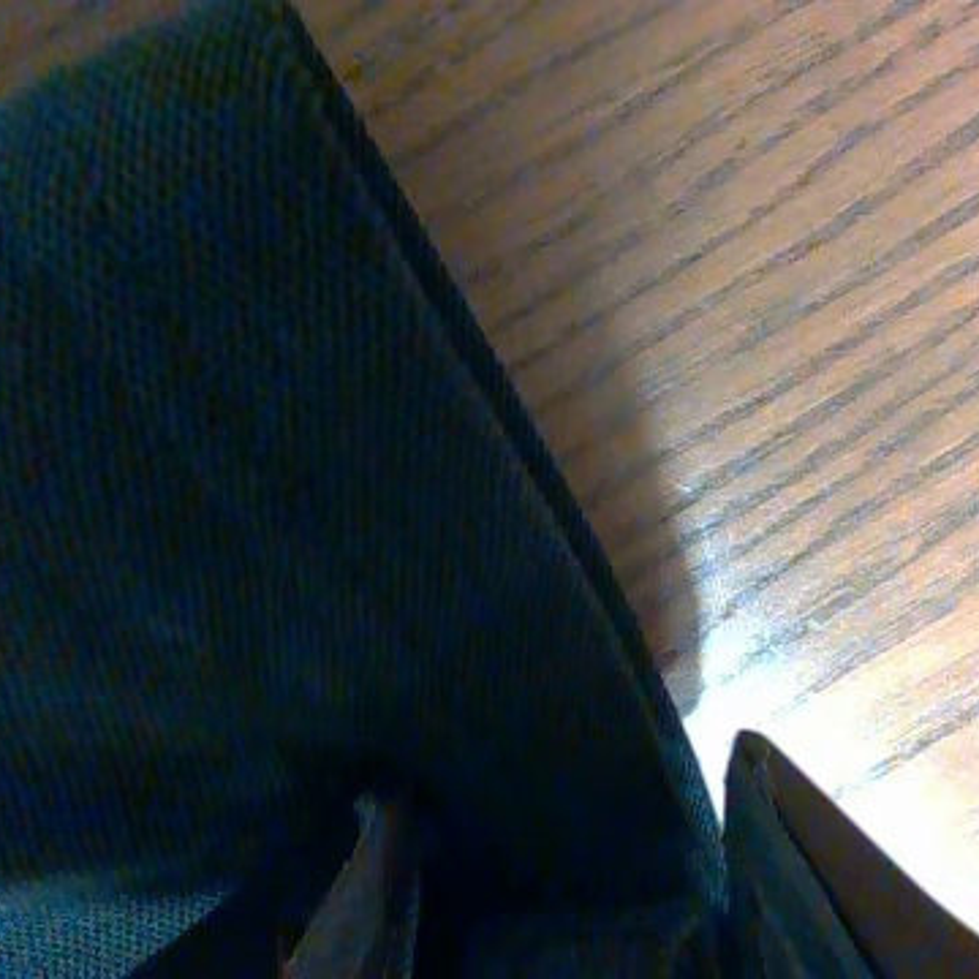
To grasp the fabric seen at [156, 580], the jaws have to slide left.
